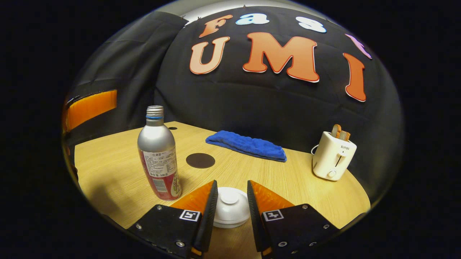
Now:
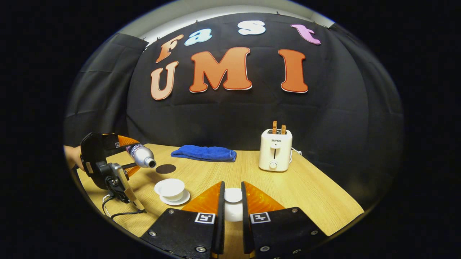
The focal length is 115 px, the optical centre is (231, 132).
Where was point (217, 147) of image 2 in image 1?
[262, 140]
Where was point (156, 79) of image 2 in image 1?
[198, 53]
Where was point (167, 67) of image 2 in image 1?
[214, 41]
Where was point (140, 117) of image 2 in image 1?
[170, 92]
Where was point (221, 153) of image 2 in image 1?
[270, 148]
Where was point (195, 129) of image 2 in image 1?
[241, 114]
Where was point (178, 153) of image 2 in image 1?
[216, 140]
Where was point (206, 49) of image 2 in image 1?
[265, 31]
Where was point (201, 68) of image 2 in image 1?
[260, 48]
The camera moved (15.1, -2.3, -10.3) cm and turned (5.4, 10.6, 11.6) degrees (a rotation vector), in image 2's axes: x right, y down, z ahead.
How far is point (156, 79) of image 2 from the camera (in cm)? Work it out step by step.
Same point in image 1: (198, 53)
Lens distortion: too large to triangulate
Depth by eye: about 70.2 cm
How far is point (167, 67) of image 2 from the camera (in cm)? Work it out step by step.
Same point in image 1: (214, 41)
Lens distortion: too large to triangulate
Depth by eye: about 65.6 cm
